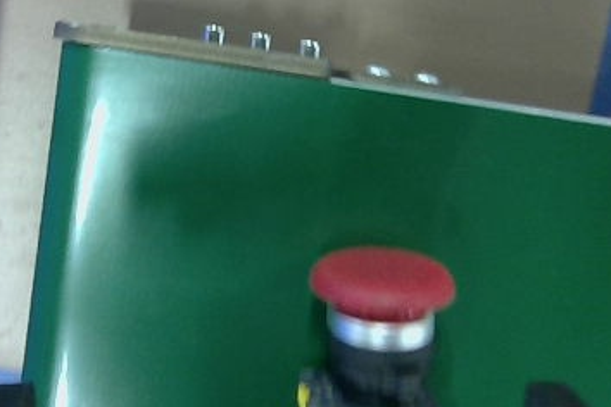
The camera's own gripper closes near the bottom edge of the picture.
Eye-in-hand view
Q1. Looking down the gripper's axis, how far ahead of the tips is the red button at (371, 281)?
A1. Around 7.3 centimetres to go.

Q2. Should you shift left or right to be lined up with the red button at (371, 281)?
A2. Should be right.

